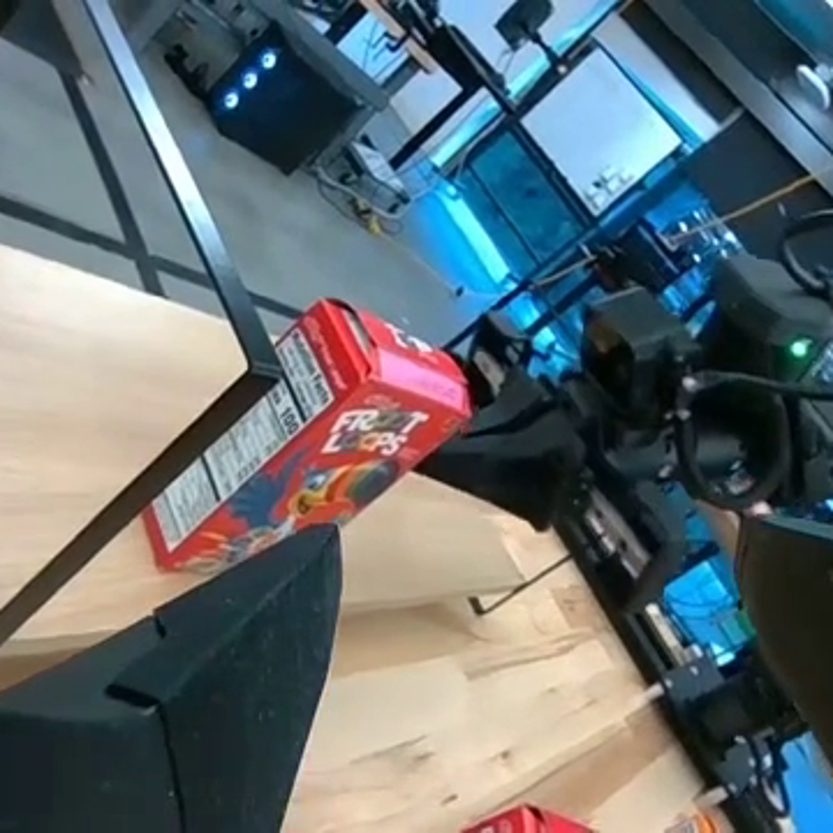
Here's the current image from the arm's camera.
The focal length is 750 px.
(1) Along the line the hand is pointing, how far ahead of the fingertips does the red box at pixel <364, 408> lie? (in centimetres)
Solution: 15.1 centimetres.
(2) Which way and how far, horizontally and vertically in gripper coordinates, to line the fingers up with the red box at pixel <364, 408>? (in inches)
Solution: 1.8 inches left, then 1.2 inches down.
